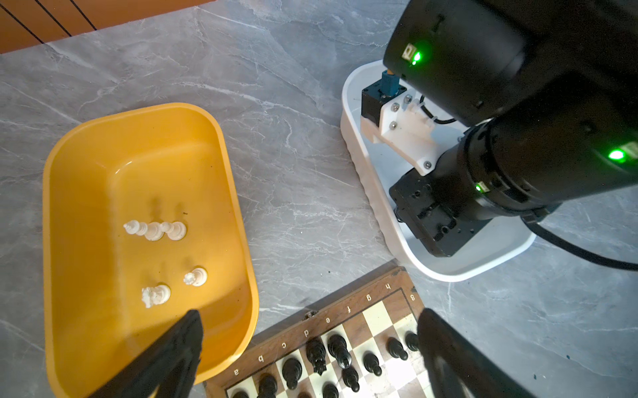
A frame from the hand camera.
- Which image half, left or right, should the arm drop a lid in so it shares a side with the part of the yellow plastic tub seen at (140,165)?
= left
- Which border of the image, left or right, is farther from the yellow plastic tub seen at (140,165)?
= right
